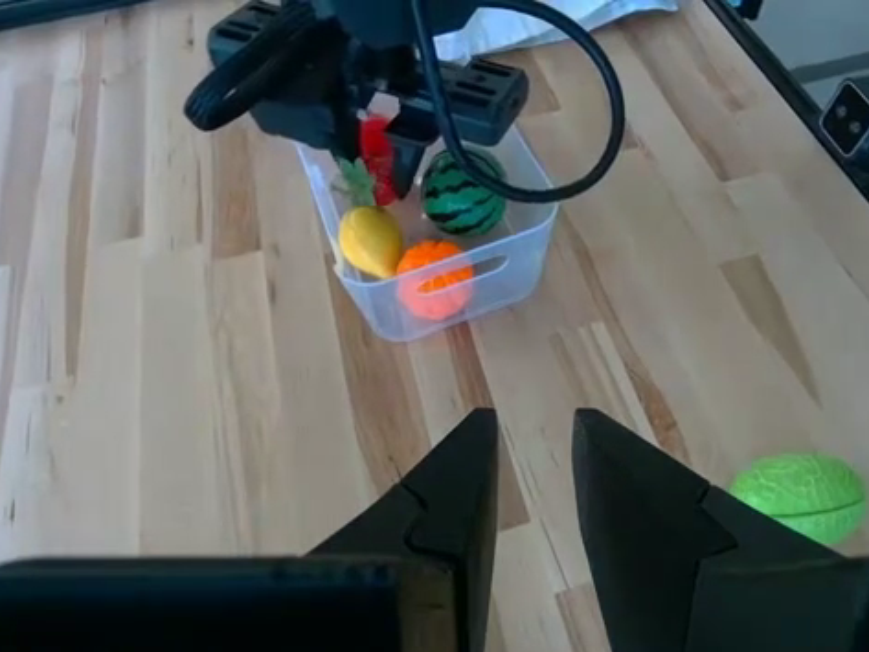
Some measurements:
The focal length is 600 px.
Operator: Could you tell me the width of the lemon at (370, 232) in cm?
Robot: About 4.2 cm
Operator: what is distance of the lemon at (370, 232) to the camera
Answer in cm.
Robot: About 38.7 cm
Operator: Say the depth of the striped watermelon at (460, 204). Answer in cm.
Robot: About 40.3 cm
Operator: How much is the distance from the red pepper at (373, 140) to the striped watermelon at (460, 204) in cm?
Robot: About 8.5 cm
